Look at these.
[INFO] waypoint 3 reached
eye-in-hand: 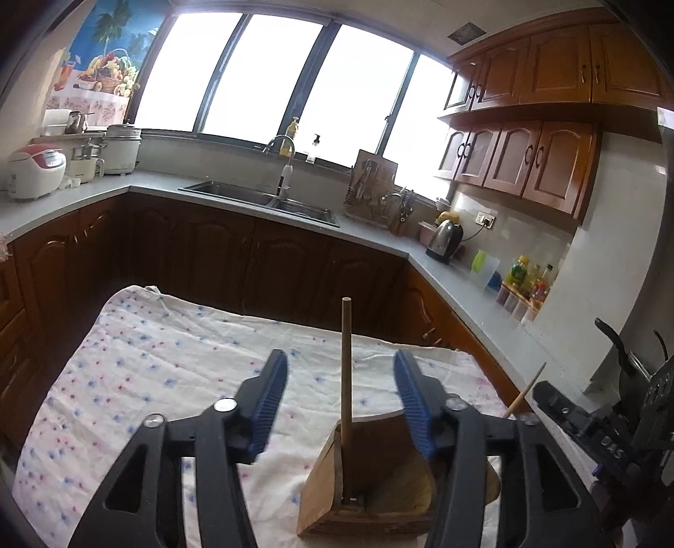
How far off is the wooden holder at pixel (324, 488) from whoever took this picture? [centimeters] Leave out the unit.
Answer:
14.4
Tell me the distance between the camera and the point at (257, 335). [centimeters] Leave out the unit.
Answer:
41.6
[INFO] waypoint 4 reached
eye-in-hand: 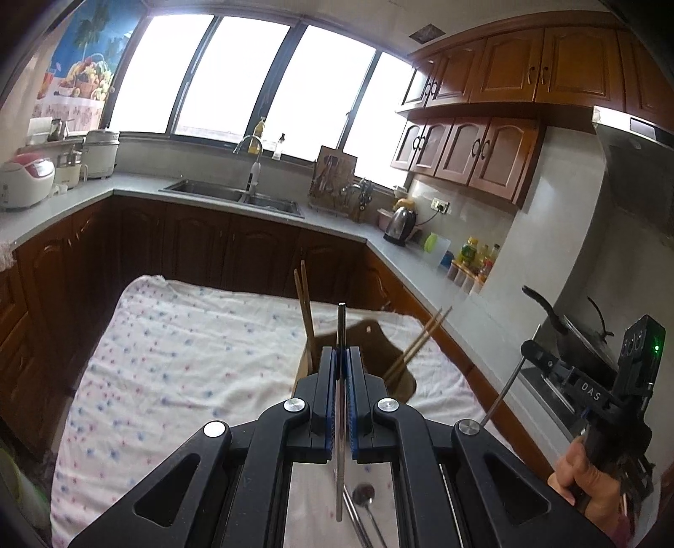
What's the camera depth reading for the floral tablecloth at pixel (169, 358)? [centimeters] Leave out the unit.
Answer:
35.6
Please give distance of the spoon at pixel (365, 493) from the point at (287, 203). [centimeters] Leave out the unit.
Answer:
153.3
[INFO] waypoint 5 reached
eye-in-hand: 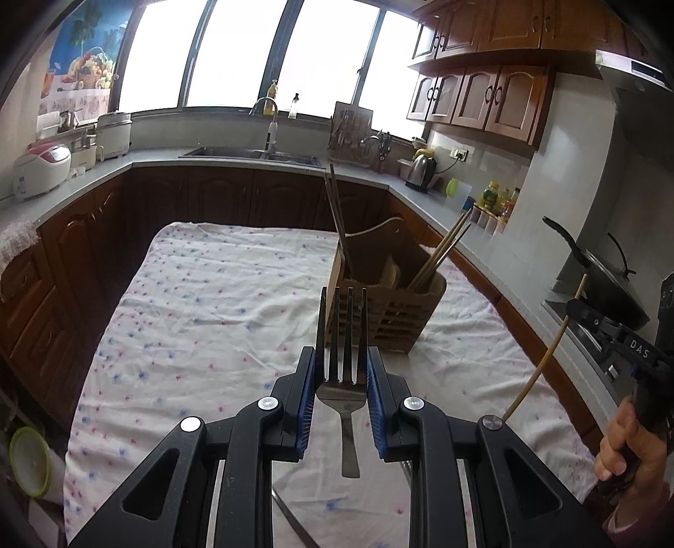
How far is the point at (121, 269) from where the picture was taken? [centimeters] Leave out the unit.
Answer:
103.2
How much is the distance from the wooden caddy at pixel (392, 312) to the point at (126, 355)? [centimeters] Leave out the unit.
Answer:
37.6
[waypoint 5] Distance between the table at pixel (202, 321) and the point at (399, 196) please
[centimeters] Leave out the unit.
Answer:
111.8
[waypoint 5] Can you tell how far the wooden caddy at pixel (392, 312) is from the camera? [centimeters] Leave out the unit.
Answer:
34.7
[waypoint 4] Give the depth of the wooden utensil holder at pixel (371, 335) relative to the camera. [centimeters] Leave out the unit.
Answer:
34.3
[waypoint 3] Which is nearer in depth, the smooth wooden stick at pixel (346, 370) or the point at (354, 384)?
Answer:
smooth wooden stick at pixel (346, 370)
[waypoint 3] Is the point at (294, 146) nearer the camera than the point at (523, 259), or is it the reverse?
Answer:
point at (523, 259)
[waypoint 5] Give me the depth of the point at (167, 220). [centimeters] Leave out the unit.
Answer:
114.3
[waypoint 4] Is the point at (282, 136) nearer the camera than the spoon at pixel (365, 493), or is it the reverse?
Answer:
spoon at pixel (365, 493)
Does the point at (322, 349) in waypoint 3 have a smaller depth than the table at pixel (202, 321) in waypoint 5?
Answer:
No.
